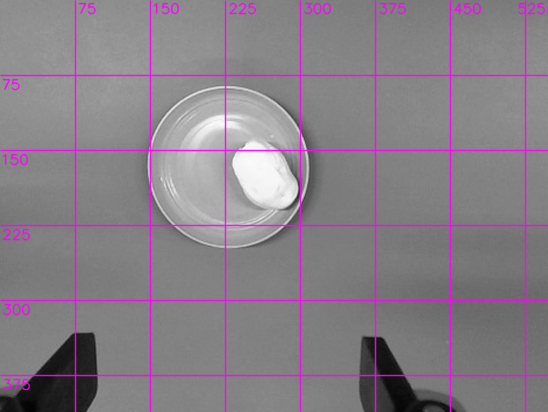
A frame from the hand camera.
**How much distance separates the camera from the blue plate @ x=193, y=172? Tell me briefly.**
The blue plate @ x=193, y=172 is at a depth of 56.5 cm.

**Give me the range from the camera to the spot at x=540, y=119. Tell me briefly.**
The distance from the camera to the spot at x=540, y=119 is 53.3 cm.

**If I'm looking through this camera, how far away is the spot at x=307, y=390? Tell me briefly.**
The spot at x=307, y=390 sits 61.1 cm from the camera.

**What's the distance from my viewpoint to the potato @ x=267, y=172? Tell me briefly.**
The potato @ x=267, y=172 lies at roughly 52.0 cm from the camera.

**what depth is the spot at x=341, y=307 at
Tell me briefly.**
The z-distance from the camera to the spot at x=341, y=307 is 58.9 cm.

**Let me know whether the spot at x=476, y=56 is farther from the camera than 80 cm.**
Nope

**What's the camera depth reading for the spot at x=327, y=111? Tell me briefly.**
Relative to the camera, the spot at x=327, y=111 sits at a depth of 55.0 cm.

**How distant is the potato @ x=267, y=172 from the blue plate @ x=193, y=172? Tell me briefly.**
The distance of the blue plate @ x=193, y=172 from the potato @ x=267, y=172 is about 10.4 cm.

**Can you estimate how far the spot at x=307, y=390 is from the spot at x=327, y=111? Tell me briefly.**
The spot at x=307, y=390 lies at a distance from the spot at x=327, y=111 of about 36.7 cm.

